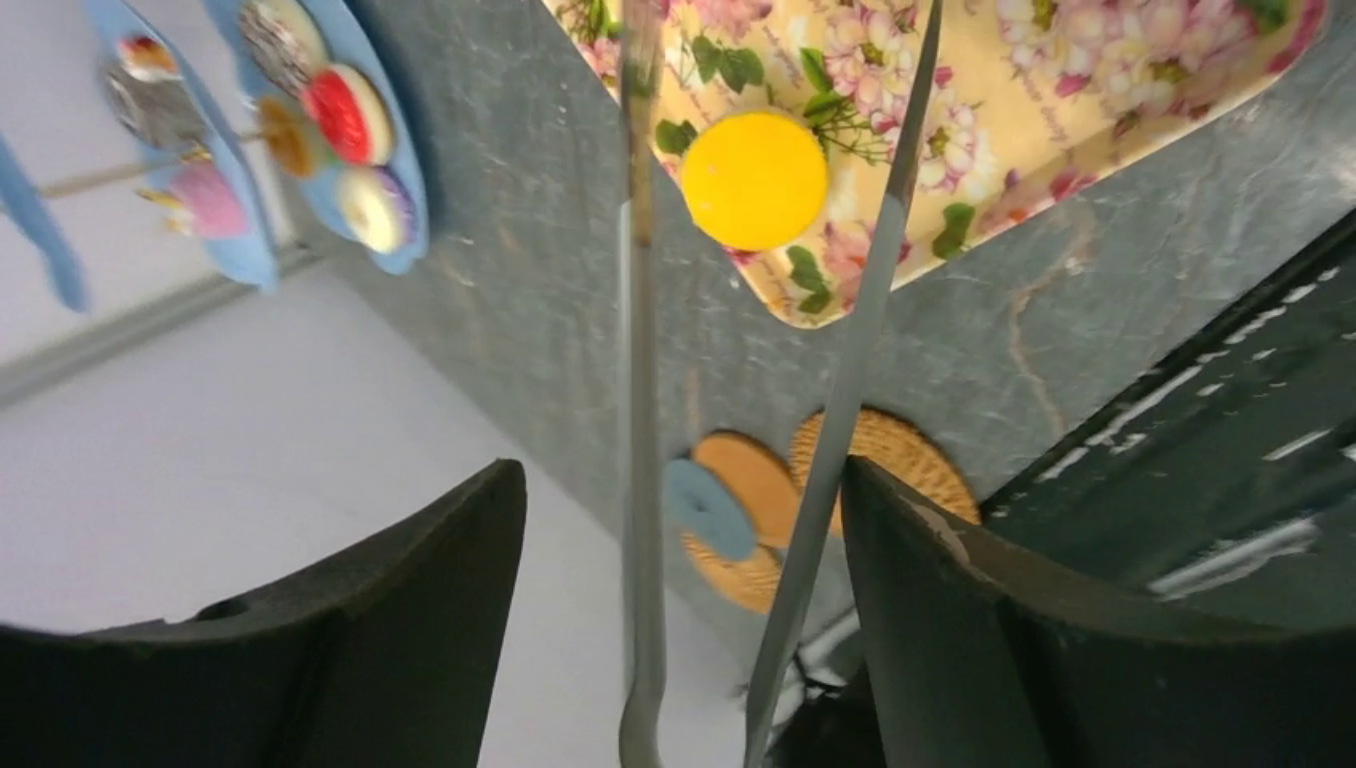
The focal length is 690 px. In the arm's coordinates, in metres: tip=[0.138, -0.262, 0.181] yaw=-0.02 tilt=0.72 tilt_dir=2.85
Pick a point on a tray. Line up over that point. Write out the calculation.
Tray: pixel (1080, 80)
Spot straight below the gripper: (973, 212)
Offset right in the image ≈ 0.019 m
Offset up in the image ≈ 0.048 m
Image right, in the arm's axes = (cos(yaw), sin(yaw)) = (cos(-0.02), sin(-0.02)) = (1.000, -0.020)
Image up, in the arm's axes = (-sin(yaw), cos(yaw)) = (0.020, 1.000)
Move = offset right × image right + offset up × image up = 0.019 × (1.000, -0.020) + 0.048 × (0.020, 1.000) = (0.020, 0.048) m
New position = tip + move = (0.138, -0.262) + (0.020, 0.048) = (0.158, -0.214) m
Distance to move = √(0.020² + 0.048²) = 0.052 m
Lined up before moving (within 0.02 m)? 0.052 ≥ 0.02, so no
